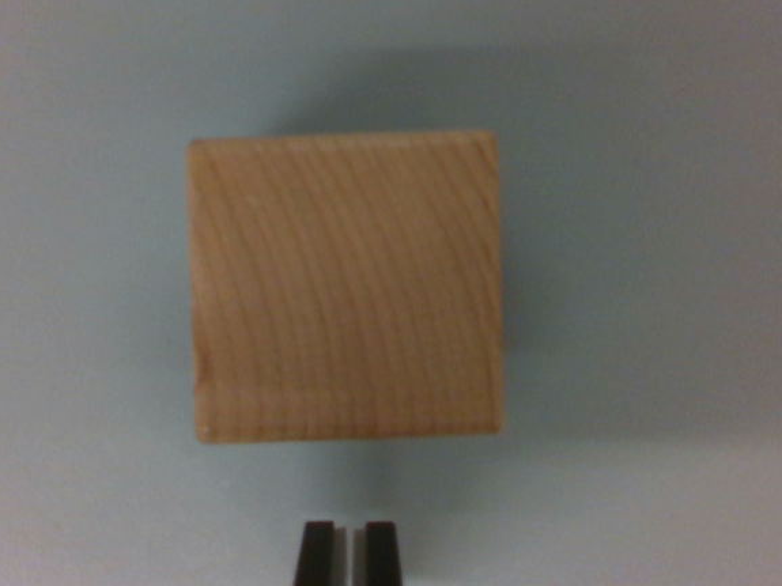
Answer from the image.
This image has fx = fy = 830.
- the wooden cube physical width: 4.3 cm
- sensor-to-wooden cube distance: 11.5 cm
